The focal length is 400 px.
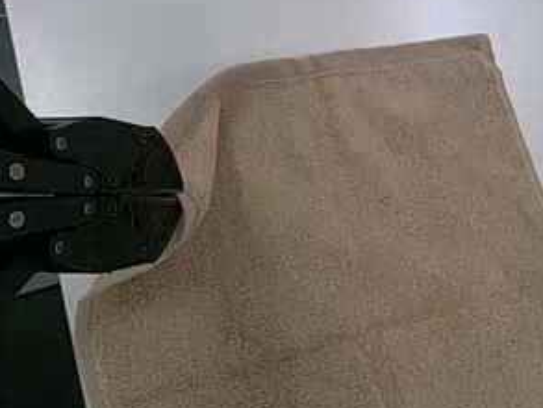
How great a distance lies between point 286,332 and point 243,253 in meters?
0.056

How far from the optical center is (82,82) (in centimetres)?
27.6

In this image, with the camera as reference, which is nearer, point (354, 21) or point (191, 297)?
point (191, 297)

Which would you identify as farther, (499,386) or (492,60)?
(492,60)

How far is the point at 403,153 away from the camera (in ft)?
0.926

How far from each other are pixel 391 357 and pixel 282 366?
6.9 cm

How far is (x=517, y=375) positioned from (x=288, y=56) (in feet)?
0.902

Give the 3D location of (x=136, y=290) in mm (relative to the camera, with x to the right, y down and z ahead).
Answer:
(-80, 52, 253)

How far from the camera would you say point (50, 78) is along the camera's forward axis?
0.274m

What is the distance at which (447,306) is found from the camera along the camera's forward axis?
0.847 ft

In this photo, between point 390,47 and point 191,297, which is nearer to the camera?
point 191,297

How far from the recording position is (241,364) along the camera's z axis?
243mm

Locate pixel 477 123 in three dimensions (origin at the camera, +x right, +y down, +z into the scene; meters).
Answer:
(0.159, -0.063, 0.293)

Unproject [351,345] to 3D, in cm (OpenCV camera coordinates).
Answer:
(5.0, 8.9, 24.9)

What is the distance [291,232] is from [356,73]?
13.1 cm

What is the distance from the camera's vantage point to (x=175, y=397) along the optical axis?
23.8 cm

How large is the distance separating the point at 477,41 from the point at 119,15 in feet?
0.893

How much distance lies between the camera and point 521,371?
0.256m

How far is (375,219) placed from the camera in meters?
0.268

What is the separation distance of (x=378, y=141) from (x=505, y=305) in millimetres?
144

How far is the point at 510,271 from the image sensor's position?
0.270 meters
